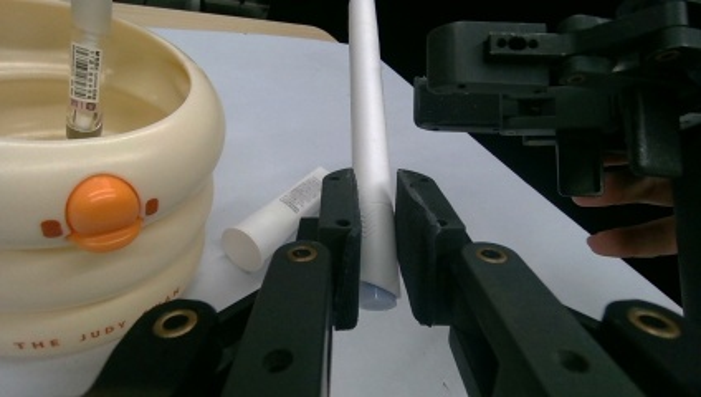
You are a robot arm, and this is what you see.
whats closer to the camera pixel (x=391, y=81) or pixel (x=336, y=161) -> pixel (x=336, y=161)
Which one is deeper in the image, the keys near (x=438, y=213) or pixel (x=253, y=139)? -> no keys in view
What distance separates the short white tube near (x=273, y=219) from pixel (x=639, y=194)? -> approximately 182 millimeters
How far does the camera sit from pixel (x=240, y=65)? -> approximately 347 millimeters
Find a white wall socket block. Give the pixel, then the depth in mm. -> not found
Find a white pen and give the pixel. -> (x=369, y=124)
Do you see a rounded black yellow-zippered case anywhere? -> nope
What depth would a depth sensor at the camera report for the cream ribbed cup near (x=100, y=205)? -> approximately 88 millimeters
